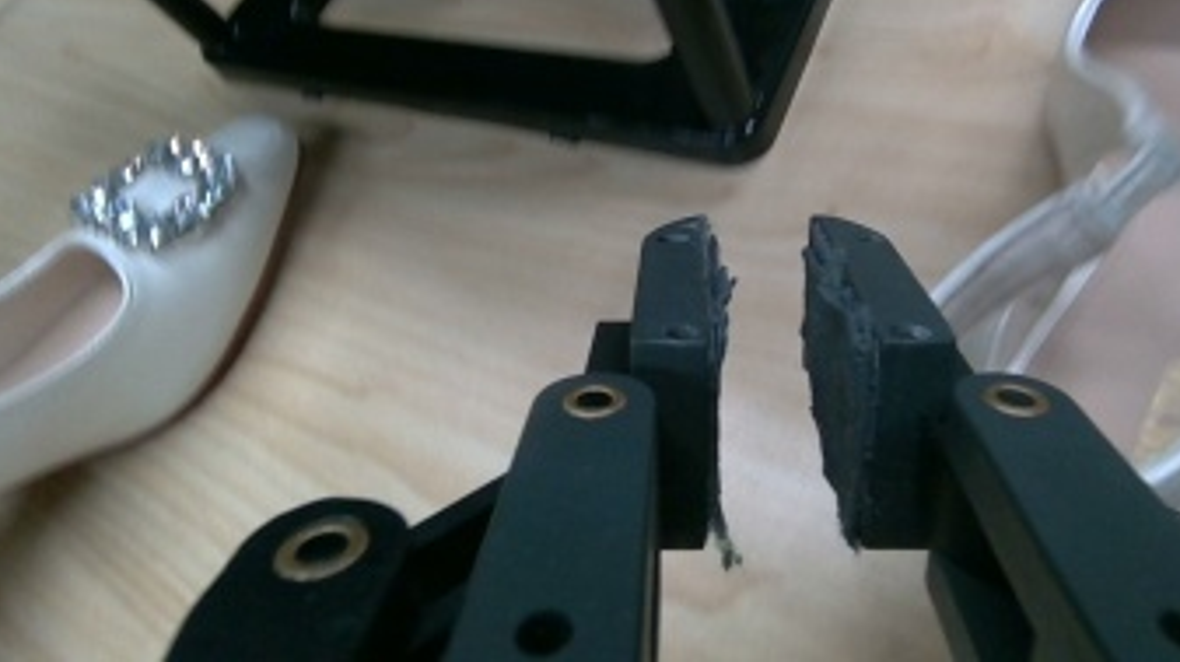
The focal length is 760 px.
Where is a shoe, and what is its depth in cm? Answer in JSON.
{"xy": [131, 285], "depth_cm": 22.5}
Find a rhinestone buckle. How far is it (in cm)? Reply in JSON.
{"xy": [110, 211], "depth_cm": 24.0}
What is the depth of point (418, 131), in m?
0.29
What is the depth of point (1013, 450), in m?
0.07
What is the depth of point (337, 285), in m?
0.26
